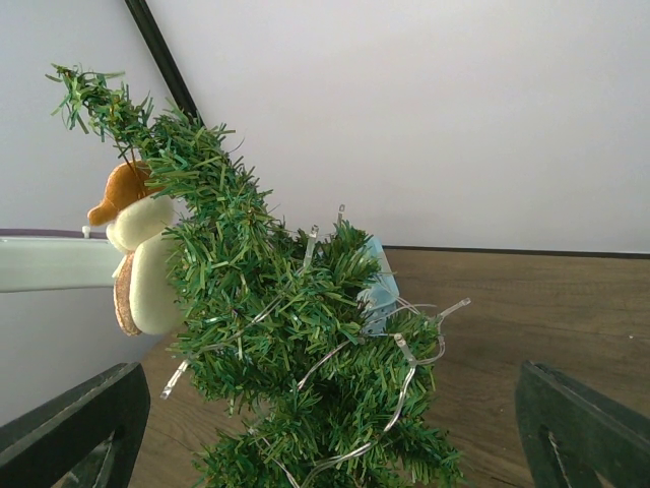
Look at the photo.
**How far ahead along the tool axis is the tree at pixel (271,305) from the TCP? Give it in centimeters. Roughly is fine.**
approx. 11 centimetres

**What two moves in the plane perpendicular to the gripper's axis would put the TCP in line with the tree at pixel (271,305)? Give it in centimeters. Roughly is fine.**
3 centimetres to the left / 5 centimetres down

